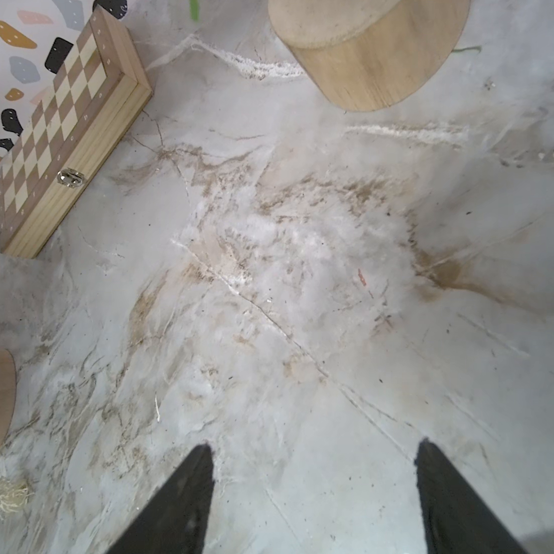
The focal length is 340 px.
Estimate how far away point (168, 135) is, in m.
0.294
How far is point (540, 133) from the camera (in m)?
0.148
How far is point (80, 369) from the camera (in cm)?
30.5
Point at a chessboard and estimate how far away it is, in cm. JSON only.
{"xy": [96, 99], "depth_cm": 31.1}
